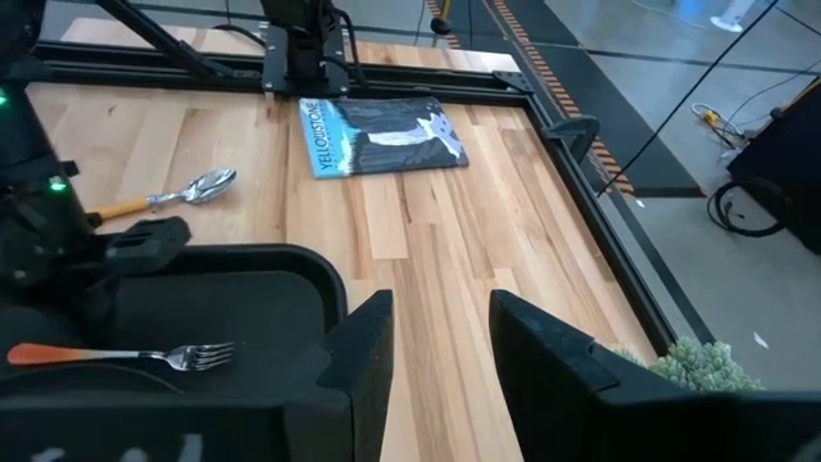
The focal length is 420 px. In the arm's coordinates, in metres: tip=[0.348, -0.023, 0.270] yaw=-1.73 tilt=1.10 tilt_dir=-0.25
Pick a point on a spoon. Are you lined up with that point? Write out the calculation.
Spoon: at (212, 184)
Going straight down, the gripper lands: below the image
Offset right in the image ≈ -0.195 m
Offset up in the image ≈ 0.300 m
Image right, in the arm's axes = (cos(yaw), sin(yaw)) = (cos(-1.73), sin(-1.73)) = (-0.159, -0.987)
Image up, in the arm's axes = (-sin(yaw), cos(yaw)) = (0.987, -0.159)
Move = offset right × image right + offset up × image up = -0.195 × (-0.159, -0.987) + 0.300 × (0.987, -0.159) = (0.327, 0.145) m
Target = tip + move = (0.348, -0.023) + (0.327, 0.145) = (0.675, 0.122) m
Distance to move = √(0.327² + 0.145²) = 0.358 m
Lined up (within 0.02 m)? 0.358 ≥ 0.02, so no
